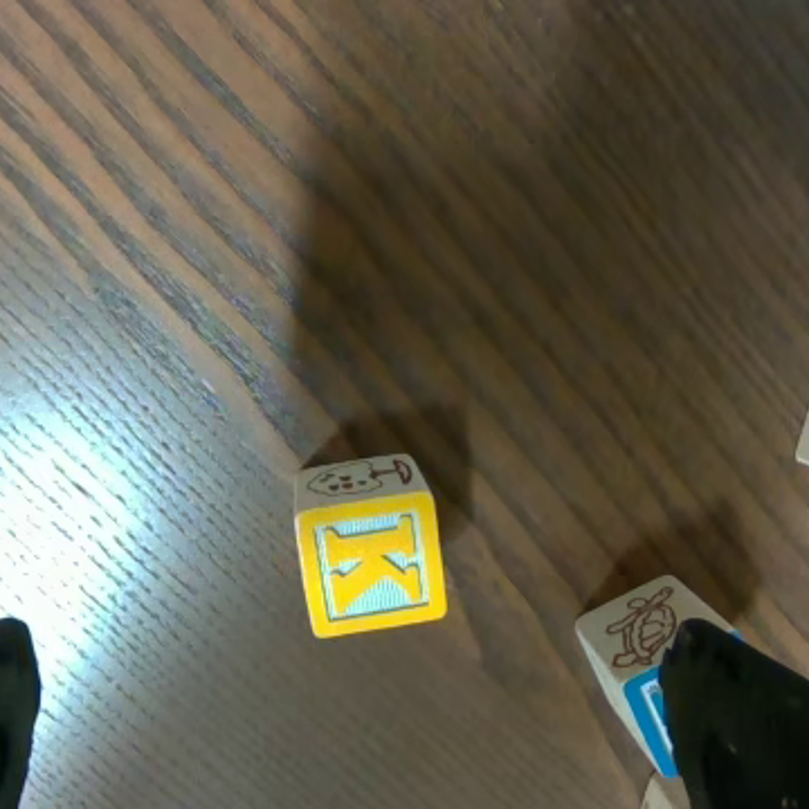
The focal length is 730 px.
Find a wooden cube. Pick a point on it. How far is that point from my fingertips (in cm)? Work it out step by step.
Where the fingertips would meet: at (337, 664), depth ≈ 9.5 cm
Wooden cube: at (367, 524), depth ≈ 15.4 cm
Forward = object depth − fingertip depth = 15.4 − 9.5 = 5.9 cm
Right of the fingertips ≈ 0.6 cm
Down from the fingertips ≈ -0.9 cm
Straight-line distance = √(forward² + right² + down²) = √(5.9² + 0.6² + (-0.9)²) = 6.0 cm
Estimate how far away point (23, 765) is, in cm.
9.3
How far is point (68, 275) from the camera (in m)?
0.17
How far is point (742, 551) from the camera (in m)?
0.20
